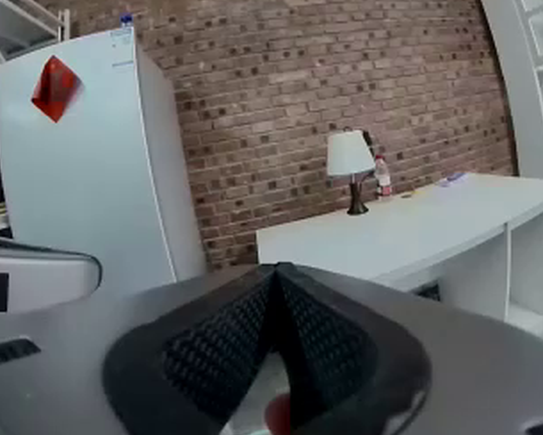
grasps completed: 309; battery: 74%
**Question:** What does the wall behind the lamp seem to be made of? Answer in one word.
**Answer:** Brick

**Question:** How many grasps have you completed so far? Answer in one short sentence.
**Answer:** I have completed 309 grasps so far.

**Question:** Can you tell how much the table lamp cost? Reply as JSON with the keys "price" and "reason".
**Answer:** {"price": null, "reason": "The photo doesn't show what the lamp cost."}

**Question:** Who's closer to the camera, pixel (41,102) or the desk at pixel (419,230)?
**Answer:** pixel (41,102)

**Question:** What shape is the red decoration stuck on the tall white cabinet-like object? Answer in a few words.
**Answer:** A diamond shape

